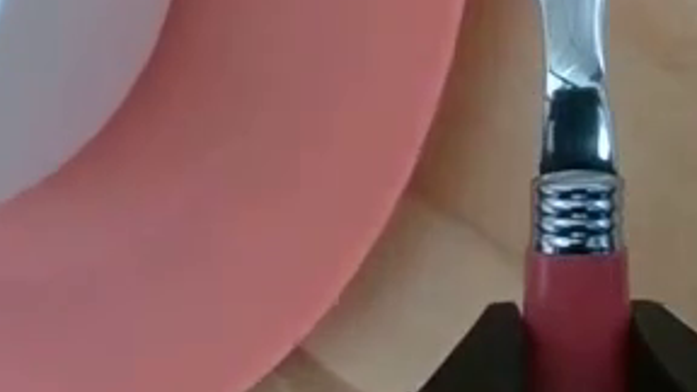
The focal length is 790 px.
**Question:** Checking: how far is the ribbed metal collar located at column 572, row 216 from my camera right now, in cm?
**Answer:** about 9.1 cm

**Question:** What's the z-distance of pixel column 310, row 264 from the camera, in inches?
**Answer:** about 6.5 in

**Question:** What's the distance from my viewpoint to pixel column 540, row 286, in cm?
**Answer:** about 9.2 cm

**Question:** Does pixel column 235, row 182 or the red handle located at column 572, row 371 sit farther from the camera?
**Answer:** pixel column 235, row 182

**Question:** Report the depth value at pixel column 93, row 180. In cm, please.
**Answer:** about 19.2 cm

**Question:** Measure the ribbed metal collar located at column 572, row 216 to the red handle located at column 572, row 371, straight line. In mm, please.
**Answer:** about 18 mm

